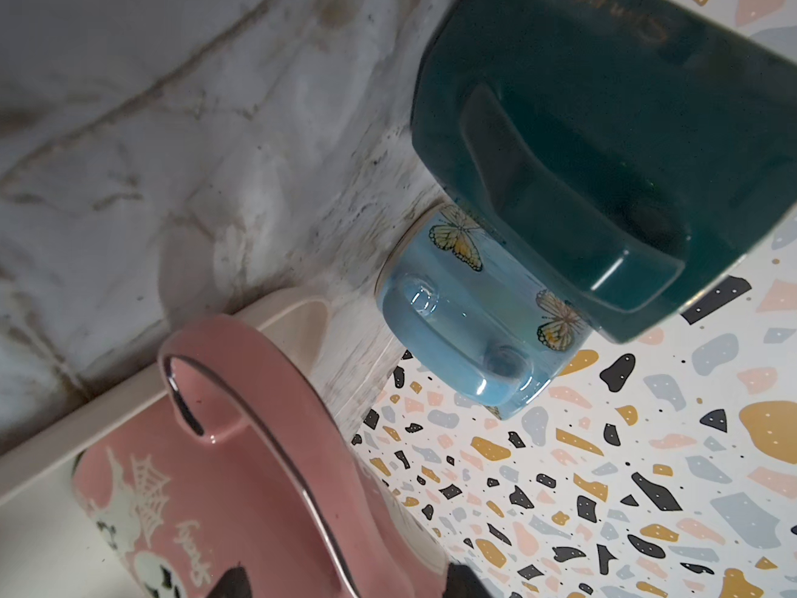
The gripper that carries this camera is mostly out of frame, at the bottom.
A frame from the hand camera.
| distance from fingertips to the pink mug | 2.0 inches |
